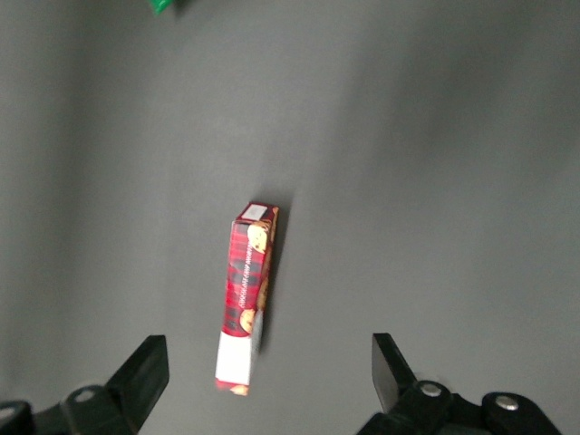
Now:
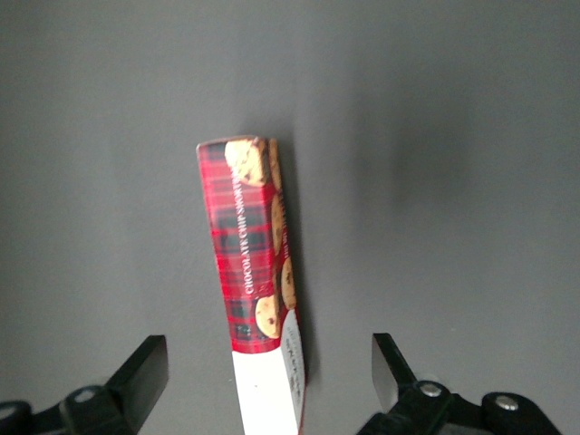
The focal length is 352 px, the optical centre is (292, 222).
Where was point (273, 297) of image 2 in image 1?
[253, 310]
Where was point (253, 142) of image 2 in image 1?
[265, 230]
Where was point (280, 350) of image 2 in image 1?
[249, 337]
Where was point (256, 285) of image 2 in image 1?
[246, 303]
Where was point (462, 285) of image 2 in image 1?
[369, 320]
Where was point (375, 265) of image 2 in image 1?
[320, 295]
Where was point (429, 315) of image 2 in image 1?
[344, 332]
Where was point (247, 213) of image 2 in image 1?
[251, 264]
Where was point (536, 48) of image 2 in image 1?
[452, 198]
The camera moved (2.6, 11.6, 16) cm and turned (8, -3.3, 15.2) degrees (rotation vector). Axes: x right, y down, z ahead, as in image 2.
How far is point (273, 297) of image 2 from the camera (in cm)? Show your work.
Same point in image 1: (253, 310)
Lens distortion: small
Corrected for the turn = (253, 310) rotated by (-8, 3.3, -15.2) degrees = (304, 368)
Disparity in y = 368 − 297 = 71 px
Pixels from centre = 368 − 222 = 146 px
Depth = (focal length × move down − pixels from centre × move ahead) ÷ disparity = (352 × 11.6 − 146 × 16) ÷ 71 = (4083.2 − 2336) ÷ 71 = 1747.2 ÷ 71 = 24.6 cm
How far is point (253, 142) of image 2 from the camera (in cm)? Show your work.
Same point in image 1: (265, 230)
Lens distortion: small
Corrected for the turn = (265, 230) rotated by (-8, 3.3, -15.2) degrees = (295, 283)
Disparity in y = 283 − 142 = 141 px
Pixels from centre = 283 − 222 = 61 px
Depth = (focal length × move down − pixels from centre × move ahead) ÷ disparity = (352 × 11.6 − 61 × 16) ÷ 141 = (4083.2 − 976) ÷ 141 = 3107.2 ÷ 141 = 22.0 cm
